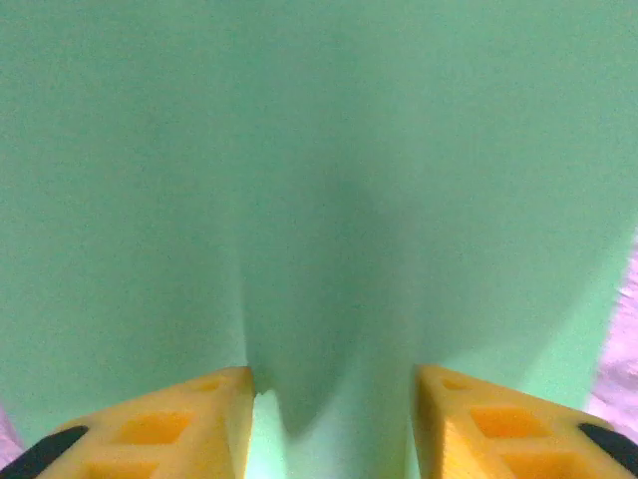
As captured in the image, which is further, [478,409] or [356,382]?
[356,382]

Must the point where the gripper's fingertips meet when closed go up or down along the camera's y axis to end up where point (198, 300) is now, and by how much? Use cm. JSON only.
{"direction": "up", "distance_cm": 2.2}

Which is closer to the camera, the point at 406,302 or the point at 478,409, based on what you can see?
the point at 478,409

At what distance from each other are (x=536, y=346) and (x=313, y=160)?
0.255 feet

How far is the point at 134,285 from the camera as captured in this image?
83 millimetres

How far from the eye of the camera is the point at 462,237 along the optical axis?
3.49 inches

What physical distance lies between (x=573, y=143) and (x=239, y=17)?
0.075 m

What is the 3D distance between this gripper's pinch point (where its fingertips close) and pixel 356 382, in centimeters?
0.7

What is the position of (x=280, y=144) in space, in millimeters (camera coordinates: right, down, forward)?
(-9, -19, 77)

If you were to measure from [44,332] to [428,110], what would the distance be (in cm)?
9.7

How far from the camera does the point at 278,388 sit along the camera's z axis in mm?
95

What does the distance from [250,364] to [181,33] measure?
0.231ft

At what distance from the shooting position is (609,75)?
0.082 metres

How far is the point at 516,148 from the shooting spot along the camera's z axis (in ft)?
0.279

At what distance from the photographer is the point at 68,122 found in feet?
0.235

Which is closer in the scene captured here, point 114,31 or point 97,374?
point 114,31

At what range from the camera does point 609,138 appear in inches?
3.41

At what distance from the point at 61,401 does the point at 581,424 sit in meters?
0.110

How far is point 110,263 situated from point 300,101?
5.1 centimetres

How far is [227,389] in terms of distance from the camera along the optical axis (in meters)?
0.077

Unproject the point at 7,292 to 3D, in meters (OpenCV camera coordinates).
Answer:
(-0.067, 0.011, 0.082)

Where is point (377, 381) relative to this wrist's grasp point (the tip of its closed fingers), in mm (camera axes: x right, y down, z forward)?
(12, -1, 2)

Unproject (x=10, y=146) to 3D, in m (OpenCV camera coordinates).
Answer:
(-0.058, -0.017, 0.072)

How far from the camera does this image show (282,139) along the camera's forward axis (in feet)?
0.252

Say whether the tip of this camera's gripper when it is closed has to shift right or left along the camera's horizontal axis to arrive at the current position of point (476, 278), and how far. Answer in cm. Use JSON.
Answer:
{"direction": "right", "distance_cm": 3.5}
